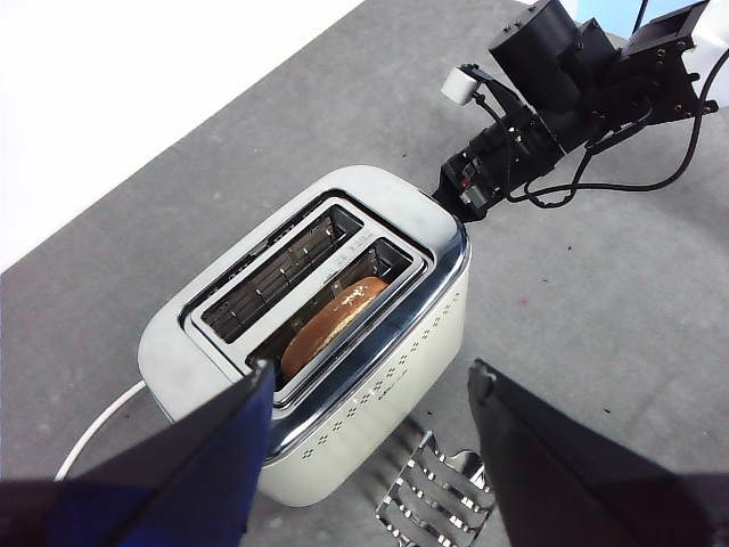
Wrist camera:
The correct sideways move for the gripper to avoid the bread is to the right.
The gripper lines up with the toaster by moving to the left.
